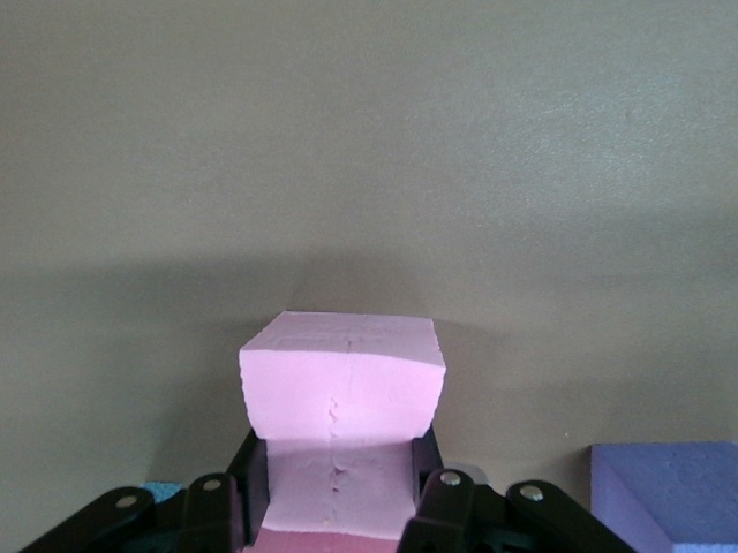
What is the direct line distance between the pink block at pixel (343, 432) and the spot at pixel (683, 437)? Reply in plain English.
Approximately 155 mm.
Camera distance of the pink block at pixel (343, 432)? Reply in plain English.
It's roughly 135 mm from the lens.
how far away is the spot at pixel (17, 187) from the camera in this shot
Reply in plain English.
About 194 mm from the camera.
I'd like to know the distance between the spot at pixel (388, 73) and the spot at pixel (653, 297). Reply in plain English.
The distance is about 142 mm.
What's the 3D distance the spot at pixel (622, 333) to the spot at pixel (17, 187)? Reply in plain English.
It comes to 268 mm.
